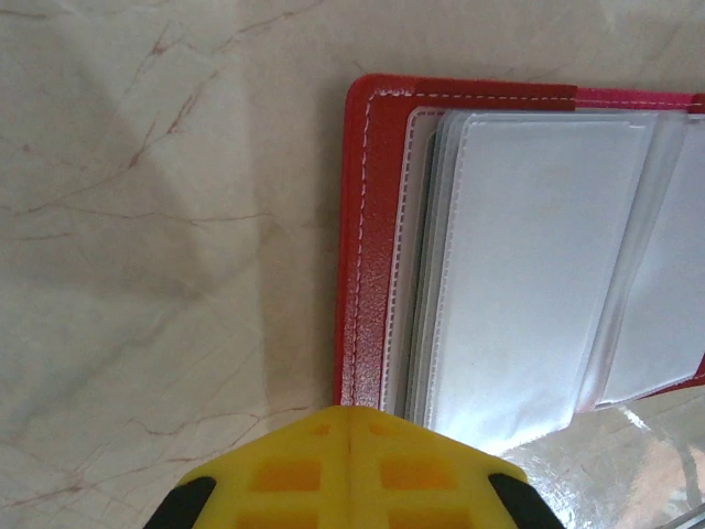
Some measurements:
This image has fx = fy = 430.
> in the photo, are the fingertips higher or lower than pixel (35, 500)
In the photo, the fingertips appear higher than pixel (35, 500).
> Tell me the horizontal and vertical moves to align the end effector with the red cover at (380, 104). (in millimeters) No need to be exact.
It needs 5 mm to the right and 64 mm up.
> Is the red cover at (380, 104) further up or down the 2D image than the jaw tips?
The red cover at (380, 104) is further up in the 2D image.
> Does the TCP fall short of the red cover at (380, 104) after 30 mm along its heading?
Nope.
